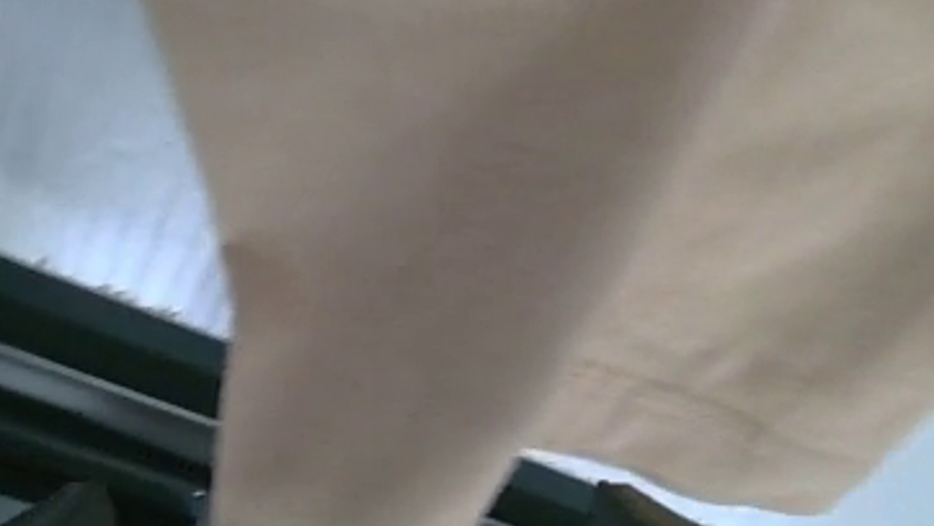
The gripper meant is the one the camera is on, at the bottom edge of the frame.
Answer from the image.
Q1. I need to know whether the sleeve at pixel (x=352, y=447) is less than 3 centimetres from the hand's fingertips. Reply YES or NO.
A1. NO.

